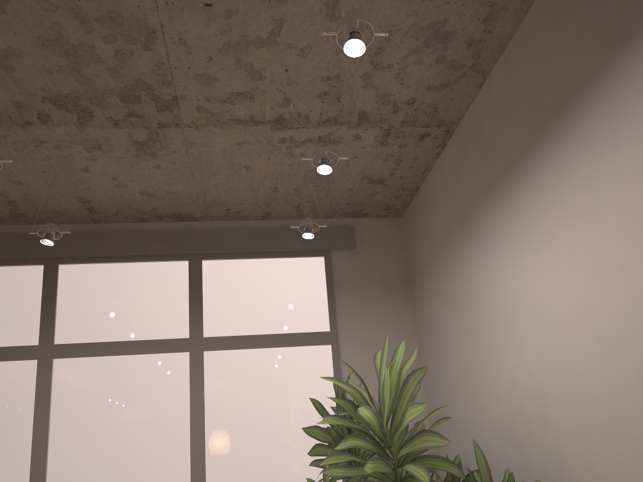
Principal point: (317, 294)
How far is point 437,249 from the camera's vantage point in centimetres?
365

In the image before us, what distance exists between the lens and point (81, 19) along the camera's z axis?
2260 mm

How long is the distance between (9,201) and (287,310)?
6.62 feet

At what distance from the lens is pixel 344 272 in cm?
424

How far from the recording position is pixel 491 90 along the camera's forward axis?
278 centimetres

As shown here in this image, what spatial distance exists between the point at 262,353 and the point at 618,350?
2.54m

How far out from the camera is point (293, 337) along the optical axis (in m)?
4.04

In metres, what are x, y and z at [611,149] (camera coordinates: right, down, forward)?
(1.01, -0.50, 1.89)

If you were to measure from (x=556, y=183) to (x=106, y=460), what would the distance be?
3.17 metres

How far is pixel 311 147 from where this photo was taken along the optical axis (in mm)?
3330

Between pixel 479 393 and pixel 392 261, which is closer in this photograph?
pixel 479 393

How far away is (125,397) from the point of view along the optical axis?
380 cm

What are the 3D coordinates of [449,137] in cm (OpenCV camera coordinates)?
(79, -95, 334)

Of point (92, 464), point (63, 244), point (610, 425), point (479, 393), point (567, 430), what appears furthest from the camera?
point (63, 244)

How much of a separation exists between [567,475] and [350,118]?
2070mm

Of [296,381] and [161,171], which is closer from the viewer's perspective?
[161,171]

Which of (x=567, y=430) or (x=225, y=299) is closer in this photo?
(x=567, y=430)

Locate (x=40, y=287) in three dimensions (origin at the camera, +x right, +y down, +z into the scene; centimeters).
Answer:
(-197, -5, 394)

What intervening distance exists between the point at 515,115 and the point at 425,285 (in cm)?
158

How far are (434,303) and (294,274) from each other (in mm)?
1082

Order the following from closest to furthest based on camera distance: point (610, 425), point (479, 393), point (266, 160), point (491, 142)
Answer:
point (610, 425), point (491, 142), point (479, 393), point (266, 160)

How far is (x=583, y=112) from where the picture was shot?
204cm

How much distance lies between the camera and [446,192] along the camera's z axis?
3.45 metres
